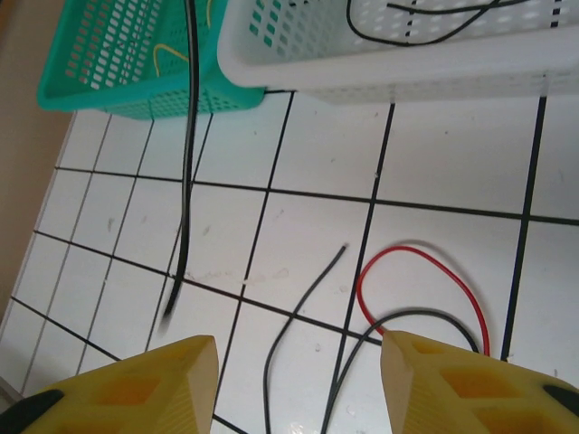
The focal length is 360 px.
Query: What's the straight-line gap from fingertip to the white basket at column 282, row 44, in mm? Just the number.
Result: 248
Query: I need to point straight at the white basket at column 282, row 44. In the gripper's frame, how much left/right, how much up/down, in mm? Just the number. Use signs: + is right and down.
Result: -8, -72
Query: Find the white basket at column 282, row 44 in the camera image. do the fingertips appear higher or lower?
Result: lower
